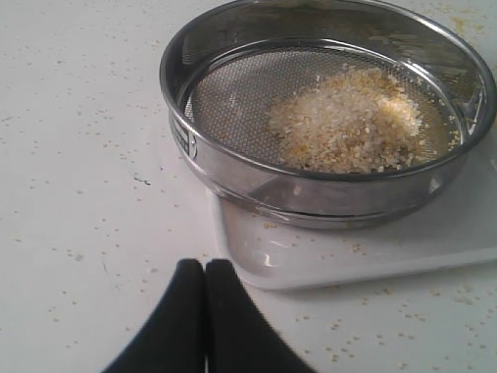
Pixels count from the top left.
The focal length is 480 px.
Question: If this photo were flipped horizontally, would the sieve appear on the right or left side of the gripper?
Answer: Left.

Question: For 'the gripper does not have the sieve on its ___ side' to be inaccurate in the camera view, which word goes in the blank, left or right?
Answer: Right.

